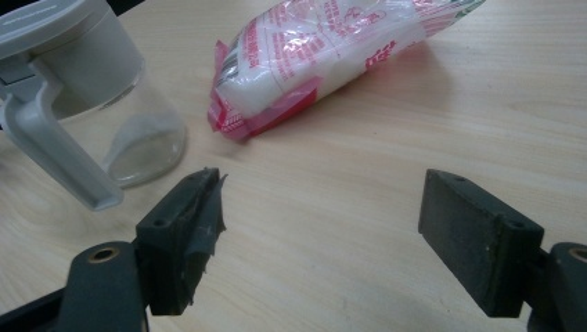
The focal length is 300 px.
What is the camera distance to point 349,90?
0.243 metres

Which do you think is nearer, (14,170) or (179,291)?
(179,291)

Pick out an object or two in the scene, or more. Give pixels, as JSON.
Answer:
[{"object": "jar", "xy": [104, 109]}]

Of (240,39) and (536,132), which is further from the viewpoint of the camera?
(240,39)

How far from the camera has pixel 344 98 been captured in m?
0.238

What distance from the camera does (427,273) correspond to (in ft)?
0.451

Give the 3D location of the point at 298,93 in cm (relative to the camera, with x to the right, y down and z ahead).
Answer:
(0.4, -5.0, 20.8)

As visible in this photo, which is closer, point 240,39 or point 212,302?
point 212,302

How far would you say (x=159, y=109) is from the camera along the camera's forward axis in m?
0.262

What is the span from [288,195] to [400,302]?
0.280 ft

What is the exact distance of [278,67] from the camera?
20.6 cm

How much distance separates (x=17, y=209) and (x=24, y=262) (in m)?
0.068

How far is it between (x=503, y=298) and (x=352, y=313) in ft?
0.256

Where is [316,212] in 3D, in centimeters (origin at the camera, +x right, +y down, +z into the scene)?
(1.3, 2.7, 17.4)

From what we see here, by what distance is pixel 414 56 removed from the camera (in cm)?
25.4

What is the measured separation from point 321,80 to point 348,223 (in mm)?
99

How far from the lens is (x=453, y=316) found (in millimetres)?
124

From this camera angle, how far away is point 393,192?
170mm
